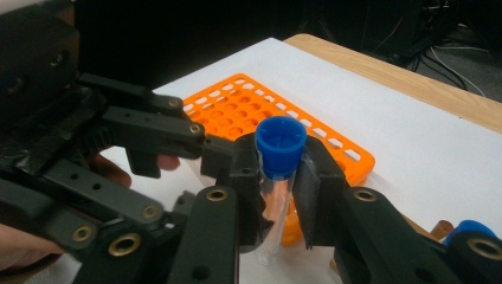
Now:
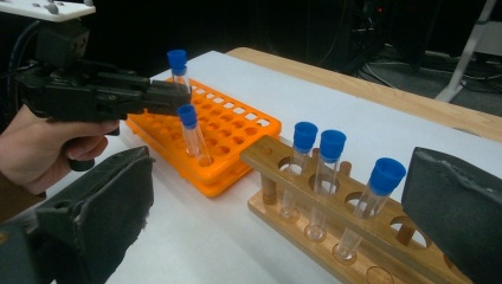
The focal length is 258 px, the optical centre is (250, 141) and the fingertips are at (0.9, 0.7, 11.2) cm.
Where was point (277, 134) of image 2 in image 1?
[370, 171]
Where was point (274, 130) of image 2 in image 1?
[367, 168]
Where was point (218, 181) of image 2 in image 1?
[296, 229]
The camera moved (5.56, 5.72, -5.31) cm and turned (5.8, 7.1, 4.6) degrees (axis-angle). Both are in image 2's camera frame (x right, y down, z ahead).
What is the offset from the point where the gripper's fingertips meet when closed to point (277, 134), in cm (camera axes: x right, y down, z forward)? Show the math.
In image 1: (370, 171)
Lens distortion: small
Corrected for the turn = (370, 171) rotated by (-5.8, -7.1, -4.6) degrees = (337, 188)
Disparity in x = 337 - 277 = 60 px
Pixels from centre = 337 - 250 = 87 px
Depth = (focal length * move right - pixels from centre * move ahead) / disparity = (258 * 5.56 - 87 * (-5.31)) / 60 = (1434.48 - (-461.97)) / 60 = 1896.45 / 60 = 31.6 cm
Right of the camera = (x - centre x) * depth / focal length = (277 - 250) * 31.6 / 258 = 3.3 cm
Down from the camera = (y - centre y) * depth / focal length = (134 - 141) * 31.6 / 258 = -0.9 cm
From the fingertips = (right, down, depth) - fingertips = (3.3, -0.9, 31.6) - (0.9, 0.7, 11.2) = (2.4, -1.6, 20.4) cm
Between the fingers? no
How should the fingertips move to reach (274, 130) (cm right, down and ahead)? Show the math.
In image 1: (367, 168)
Lens distortion: small
Corrected for the turn = (367, 168) rotated by (-5.8, -7.1, -4.6) degrees = (334, 185)
Disparity in x = 334 - 274 = 60 px
Pixels from centre = 334 - 250 = 84 px
Depth = (focal length * move right - pixels from centre * move ahead) / disparity = (258 * 5.56 - 84 * (-5.31)) / 60 = (1434.48 - (-446.04)) / 60 = 1880.52 / 60 = 31.3 cm
Right of the camera = (x - centre x) * depth / focal length = (274 - 250) * 31.3 / 258 = 2.9 cm
Down from the camera = (y - centre y) * depth / focal length = (130 - 141) * 31.3 / 258 = -1.3 cm
From the fingertips = (right, down, depth) - fingertips = (2.9, -1.3, 31.3) - (0.9, 0.7, 11.2) = (2.0, -2.0, 20.1) cm
Between the fingers? no
